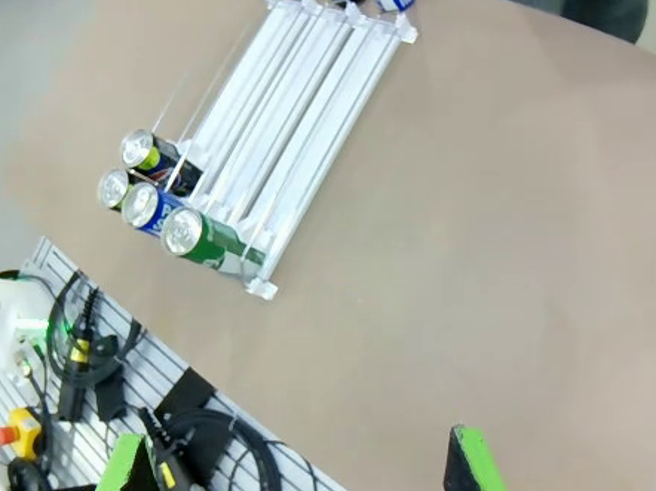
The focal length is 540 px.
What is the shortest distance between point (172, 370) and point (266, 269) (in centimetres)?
32.8

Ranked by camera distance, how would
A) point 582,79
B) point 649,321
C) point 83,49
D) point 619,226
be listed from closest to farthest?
point 649,321 → point 619,226 → point 582,79 → point 83,49

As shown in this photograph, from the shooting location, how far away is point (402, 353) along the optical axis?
55.4 centimetres

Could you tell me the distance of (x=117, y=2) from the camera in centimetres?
92.8

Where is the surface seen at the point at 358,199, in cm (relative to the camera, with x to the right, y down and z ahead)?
(3.5, -5.3, 61.7)

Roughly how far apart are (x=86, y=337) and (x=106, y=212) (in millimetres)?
279

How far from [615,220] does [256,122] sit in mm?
456

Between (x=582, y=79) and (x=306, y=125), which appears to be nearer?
(x=582, y=79)

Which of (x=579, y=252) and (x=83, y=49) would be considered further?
(x=83, y=49)

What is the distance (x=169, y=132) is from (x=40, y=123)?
370 millimetres

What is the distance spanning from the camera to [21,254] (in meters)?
2.28

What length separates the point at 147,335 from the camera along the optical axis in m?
0.88

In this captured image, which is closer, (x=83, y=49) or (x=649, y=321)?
(x=649, y=321)

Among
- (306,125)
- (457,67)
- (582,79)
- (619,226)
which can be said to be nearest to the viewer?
(619,226)

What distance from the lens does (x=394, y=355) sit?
55.7 cm

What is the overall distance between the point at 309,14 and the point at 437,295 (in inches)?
16.88

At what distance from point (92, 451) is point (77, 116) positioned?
2.006 ft

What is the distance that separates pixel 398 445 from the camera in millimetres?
531

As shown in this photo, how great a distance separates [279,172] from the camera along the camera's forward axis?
0.66 metres

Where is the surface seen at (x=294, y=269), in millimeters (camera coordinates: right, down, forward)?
(-39, 28, 629)

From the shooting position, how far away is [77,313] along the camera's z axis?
95.3 centimetres

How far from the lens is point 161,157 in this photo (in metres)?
0.62

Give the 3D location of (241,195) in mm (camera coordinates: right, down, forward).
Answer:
(-109, -64, 675)
